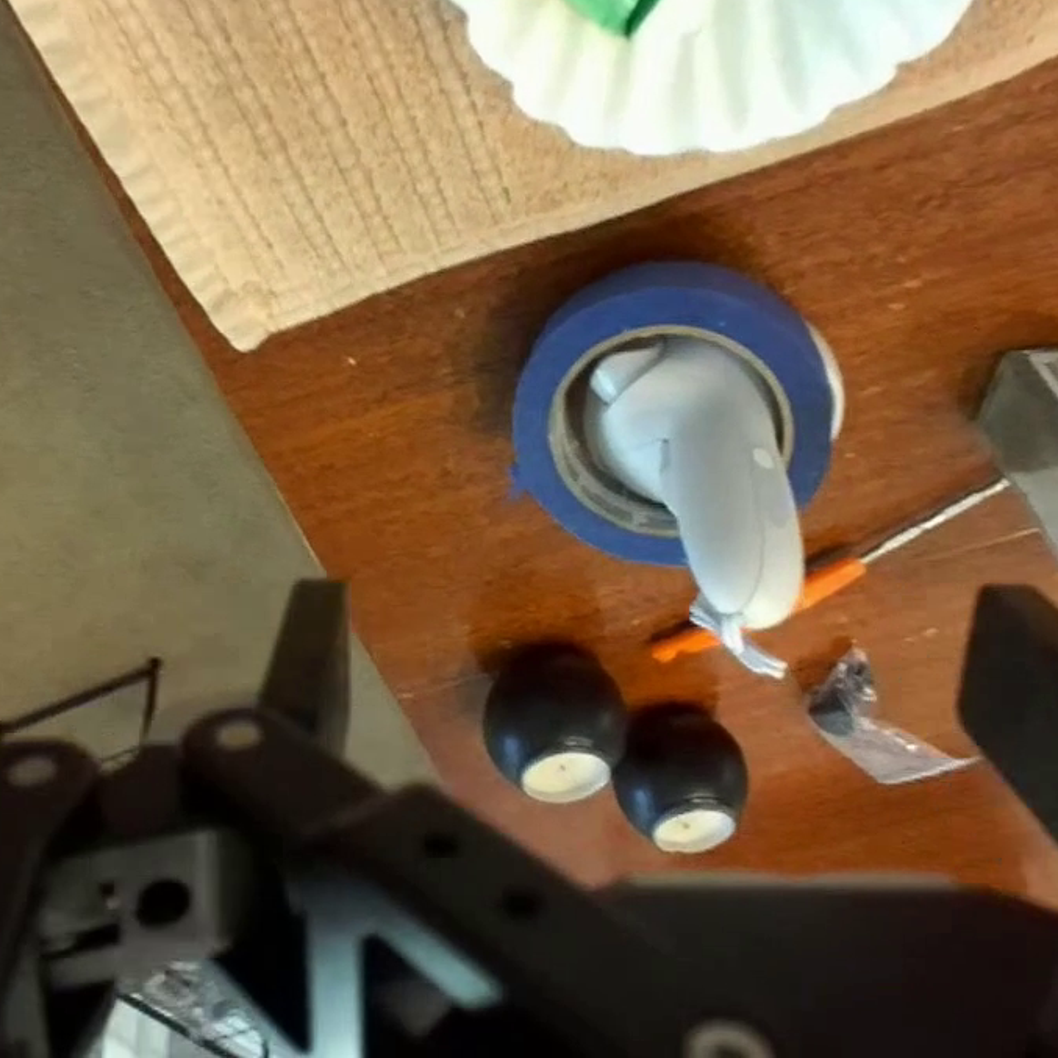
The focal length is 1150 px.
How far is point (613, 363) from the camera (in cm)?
38.6
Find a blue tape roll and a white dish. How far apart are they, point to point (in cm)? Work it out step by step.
Blue tape roll: pixel (672, 297), depth ≈ 36.6 cm
White dish: pixel (791, 21), depth ≈ 31.1 cm
Offset across the image ≈ 6.9 cm
Depth offset = 36.6 - 31.1 = 5.5 cm
Distance = √(offset across the image² + depth offset²) = √(6.9² + 5.5²) = 8.8 cm
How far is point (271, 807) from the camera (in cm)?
10.3
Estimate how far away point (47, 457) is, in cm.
139.4
